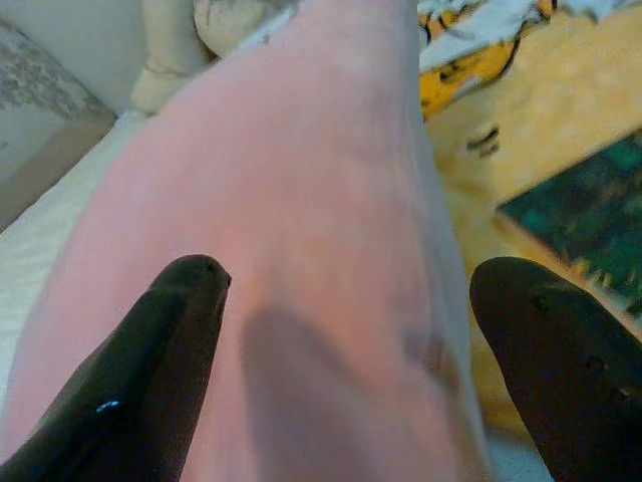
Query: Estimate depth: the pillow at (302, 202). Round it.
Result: 0.14 m
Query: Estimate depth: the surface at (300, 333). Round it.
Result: 0.11 m
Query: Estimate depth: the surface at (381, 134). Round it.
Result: 0.18 m
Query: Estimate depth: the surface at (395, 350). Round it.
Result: 0.11 m
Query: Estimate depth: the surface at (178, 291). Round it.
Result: 0.08 m
